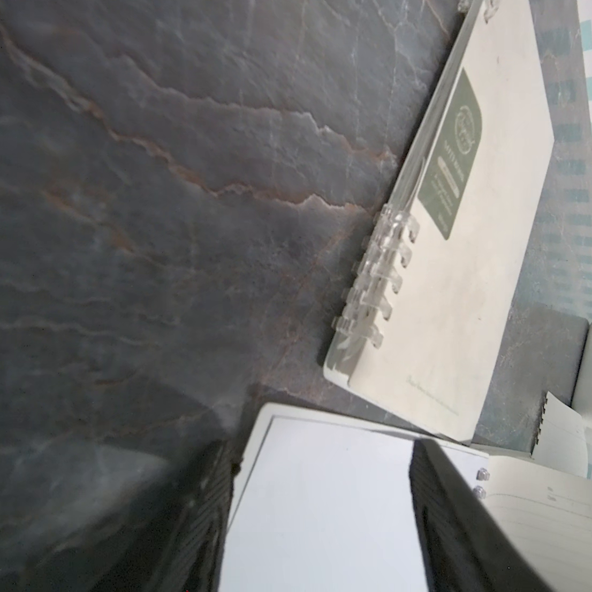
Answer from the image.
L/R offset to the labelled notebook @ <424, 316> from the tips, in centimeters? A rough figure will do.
Right: 5 cm
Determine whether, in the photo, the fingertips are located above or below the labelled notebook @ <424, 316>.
Below
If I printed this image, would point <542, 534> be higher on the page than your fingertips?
No
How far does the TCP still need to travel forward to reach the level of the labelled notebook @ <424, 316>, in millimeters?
61 mm
